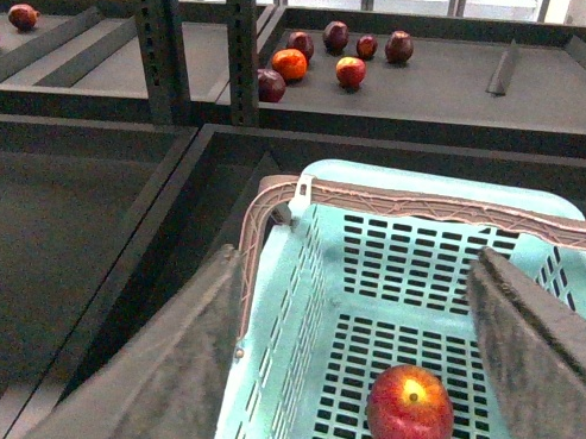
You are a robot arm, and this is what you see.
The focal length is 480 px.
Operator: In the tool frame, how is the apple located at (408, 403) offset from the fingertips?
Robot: 7.8 centimeters to the right, 32.8 centimeters down, 17.7 centimeters forward
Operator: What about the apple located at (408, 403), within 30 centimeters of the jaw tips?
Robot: no
